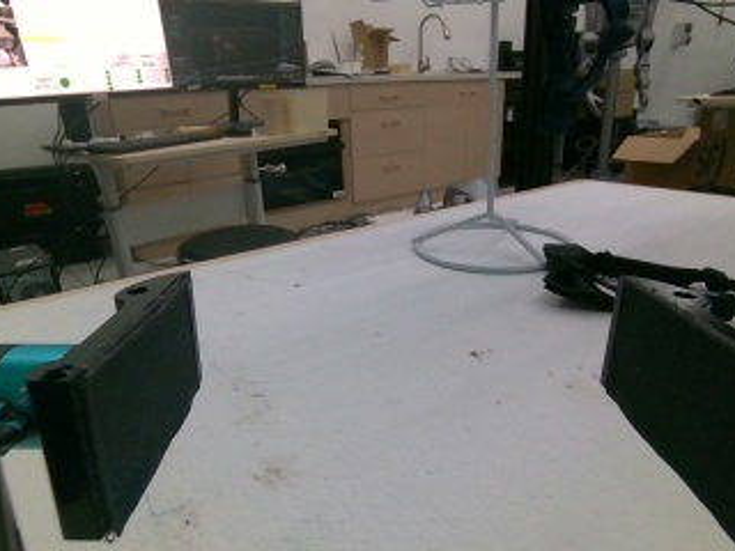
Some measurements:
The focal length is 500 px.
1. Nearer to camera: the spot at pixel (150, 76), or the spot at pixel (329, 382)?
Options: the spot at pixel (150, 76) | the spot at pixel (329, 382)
the spot at pixel (329, 382)
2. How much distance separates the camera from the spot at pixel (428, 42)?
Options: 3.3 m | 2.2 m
3.3 m
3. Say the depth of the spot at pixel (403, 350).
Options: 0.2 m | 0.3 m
0.3 m
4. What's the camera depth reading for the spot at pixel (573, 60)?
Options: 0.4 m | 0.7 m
0.4 m
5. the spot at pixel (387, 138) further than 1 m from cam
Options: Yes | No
Yes
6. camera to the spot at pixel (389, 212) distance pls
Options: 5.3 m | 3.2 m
3.2 m
